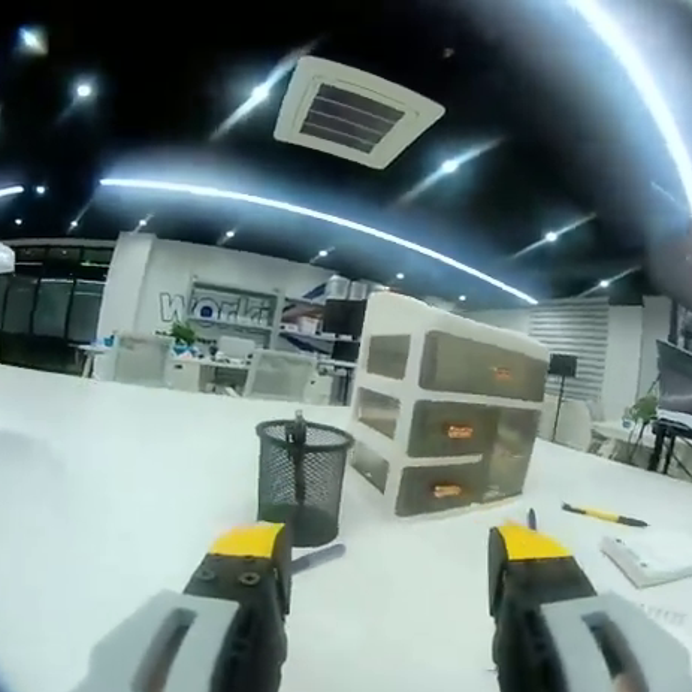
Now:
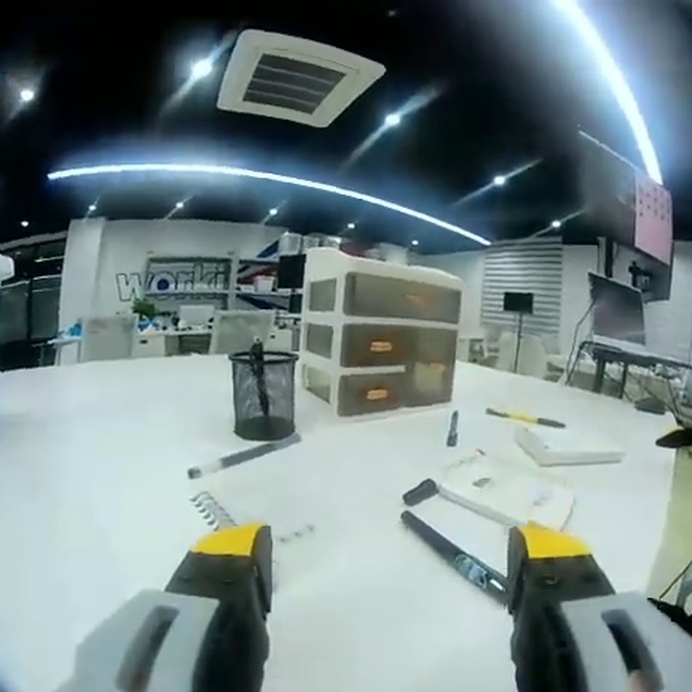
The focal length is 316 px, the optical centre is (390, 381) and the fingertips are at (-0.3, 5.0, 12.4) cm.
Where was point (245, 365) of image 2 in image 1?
[280, 445]
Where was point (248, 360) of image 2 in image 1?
[285, 442]
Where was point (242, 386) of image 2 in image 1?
[272, 464]
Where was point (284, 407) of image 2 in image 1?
[327, 502]
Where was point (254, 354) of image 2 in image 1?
[294, 436]
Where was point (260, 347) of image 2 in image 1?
[302, 423]
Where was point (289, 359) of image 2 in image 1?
[340, 444]
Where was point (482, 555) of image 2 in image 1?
out of view
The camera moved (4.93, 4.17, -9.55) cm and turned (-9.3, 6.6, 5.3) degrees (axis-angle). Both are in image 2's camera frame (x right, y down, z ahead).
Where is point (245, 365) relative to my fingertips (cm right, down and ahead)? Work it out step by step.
Match in image 1: (280, 445)
Lens distortion: too large to triangulate
Depth ≈ 32.4 cm
Right of the camera ≈ -16.0 cm
Down from the camera ≈ -1.7 cm
From the fingertips = (right, down, depth) − fingertips = (-16.0, -1.7, 32.4) − (-0.3, 5.0, 12.4) = (-15.7, -6.7, 20.0) cm
If I closed now, would that point be between the fingertips? no
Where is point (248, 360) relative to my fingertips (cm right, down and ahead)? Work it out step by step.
Match in image 1: (285, 442)
Lens distortion: too large to triangulate
Depth ≈ 32.3 cm
Right of the camera ≈ -15.6 cm
Down from the camera ≈ -2.2 cm
From the fingertips = (right, down, depth) − fingertips = (-15.6, -2.2, 32.3) − (-0.3, 5.0, 12.4) = (-15.3, -7.2, 19.9) cm
If I closed now, would that point be between the fingertips? no
